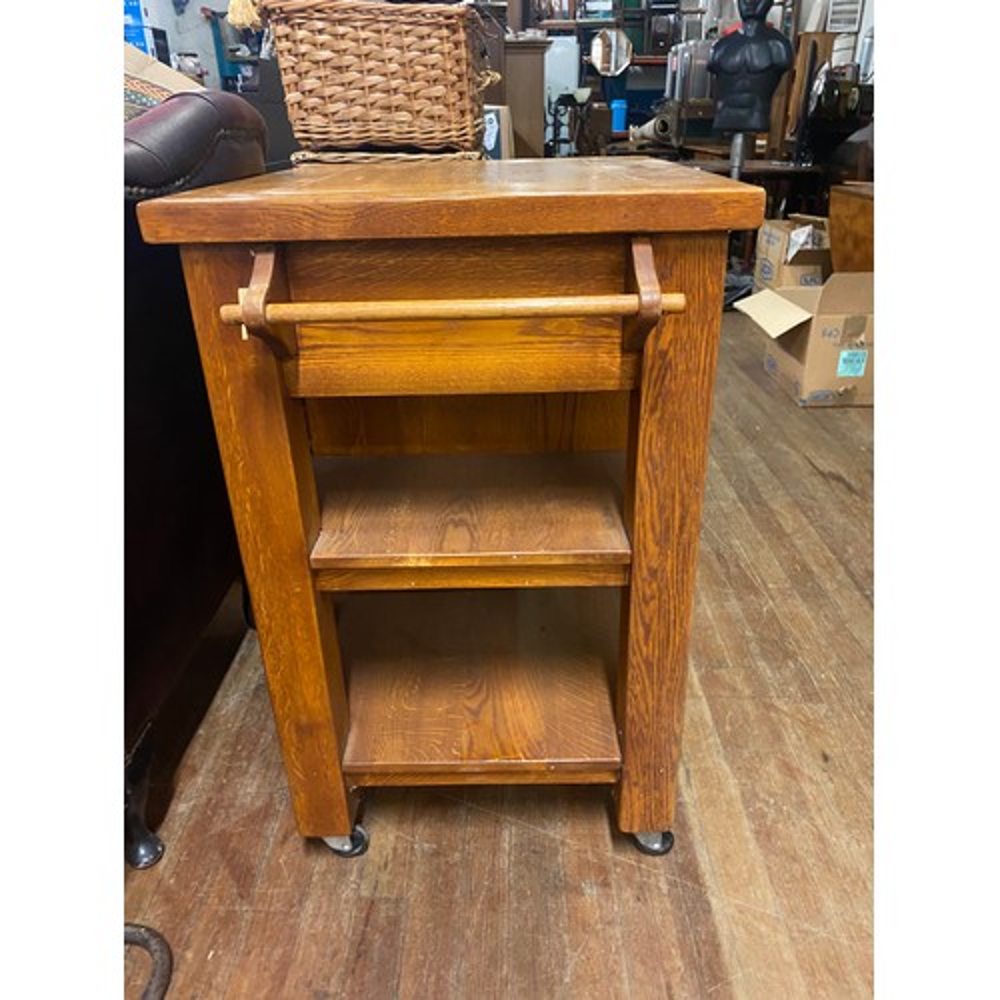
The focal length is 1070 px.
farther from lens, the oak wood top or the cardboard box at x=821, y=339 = cardboard box
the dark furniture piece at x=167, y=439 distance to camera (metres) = 1.50
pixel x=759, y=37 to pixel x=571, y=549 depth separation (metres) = 2.28
